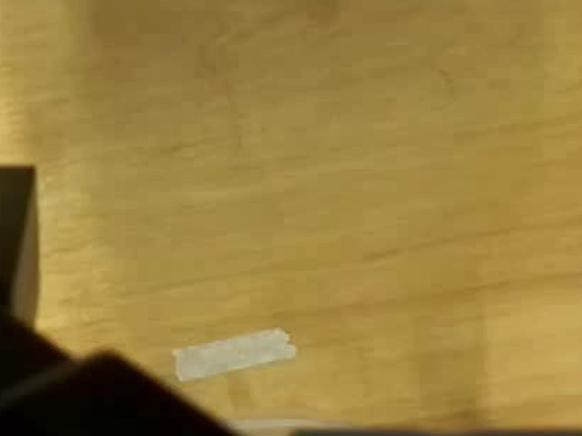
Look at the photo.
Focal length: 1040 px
Q1. closer one? the surface at (x=78, y=385) / the surface at (x=444, y=124)
A1. Going with the surface at (x=78, y=385).

Q2. Work out how far the surface at (x=230, y=158) is from the camera's viewpoint. (in metres)
A2. Around 0.331 m.

Q3. What distance is the surface at (x=242, y=289) from the camera at (metres)?
A3. Roughly 0.351 m.

Q4. How far away from the viewer does the surface at (x=324, y=113) sit (metres)?
A4. Estimated at 0.329 m.

Q5. depth from camera for the surface at (x=353, y=102)
(in metres)
A5. Close to 0.329 m.

Q6. How far away from the viewer does the surface at (x=259, y=249) sit (metres)?
A6. I'd say 0.346 m.

Q7. If you stretched a string from the surface at (x=353, y=102) straight to the surface at (x=78, y=385), how long would it be (metres)?
A7. roughly 0.244 m

